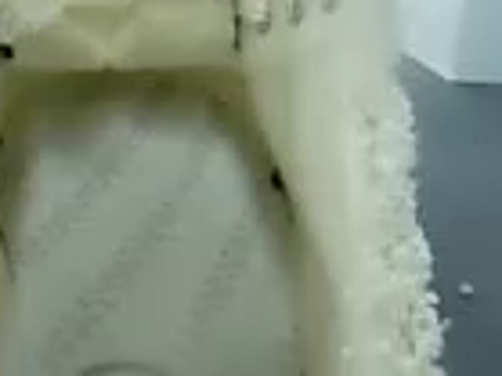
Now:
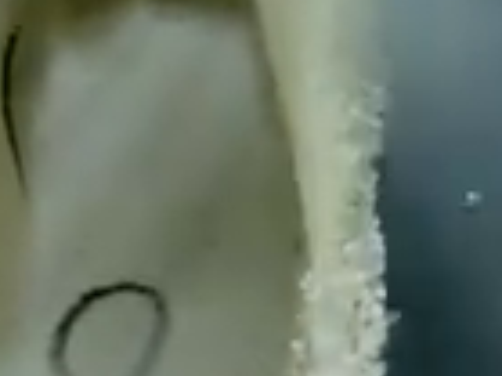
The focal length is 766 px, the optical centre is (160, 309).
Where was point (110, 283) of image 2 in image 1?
[110, 361]
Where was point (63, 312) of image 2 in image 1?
out of view
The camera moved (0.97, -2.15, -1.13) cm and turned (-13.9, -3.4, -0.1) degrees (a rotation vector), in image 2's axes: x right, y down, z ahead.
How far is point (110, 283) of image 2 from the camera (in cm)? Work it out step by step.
Match in image 1: (110, 361)
Lens distortion: small
Corrected for the turn = (110, 361) rotated by (13.9, 3.4, 0.1) degrees = (155, 174)
Parallax in y = 174 - 283 = -109 px
Pixels from centre = 174 - 309 = -135 px
Depth = (focal length × move down - pixels from centre × move ahead) / parallax = (766 × (-2.15) - (-135) × (-1.13)) / (-109) = (-1646.9 - 152.55) / (-109) = -1799.45 / (-109) = 16.5 cm
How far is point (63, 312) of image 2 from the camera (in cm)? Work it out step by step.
Match in image 1: out of view, so can't triangulate
Depth ≈ 15.9 cm
